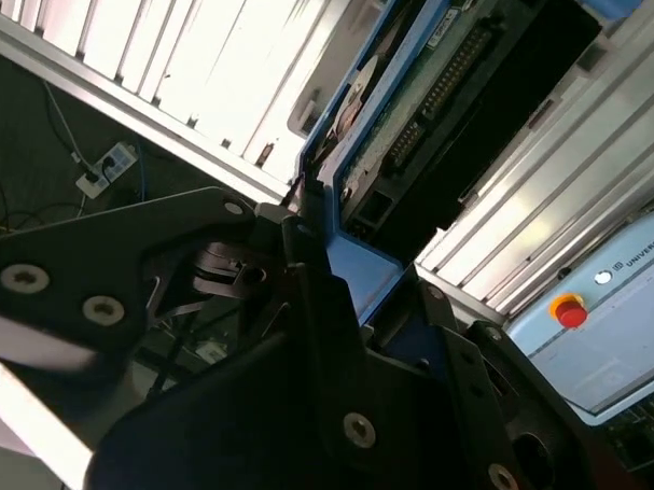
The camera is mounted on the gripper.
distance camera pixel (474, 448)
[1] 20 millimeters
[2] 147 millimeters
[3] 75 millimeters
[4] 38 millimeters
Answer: 3
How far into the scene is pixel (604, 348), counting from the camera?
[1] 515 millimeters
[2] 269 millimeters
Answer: 1
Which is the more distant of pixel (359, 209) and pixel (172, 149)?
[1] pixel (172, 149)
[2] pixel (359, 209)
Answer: 1
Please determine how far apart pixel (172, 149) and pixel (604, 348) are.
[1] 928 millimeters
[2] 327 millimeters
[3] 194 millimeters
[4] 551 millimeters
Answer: 4
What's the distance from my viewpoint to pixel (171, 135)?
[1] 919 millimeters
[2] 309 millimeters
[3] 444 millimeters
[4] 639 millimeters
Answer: 3
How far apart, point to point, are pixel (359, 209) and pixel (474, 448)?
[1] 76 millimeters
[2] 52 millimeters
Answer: 1
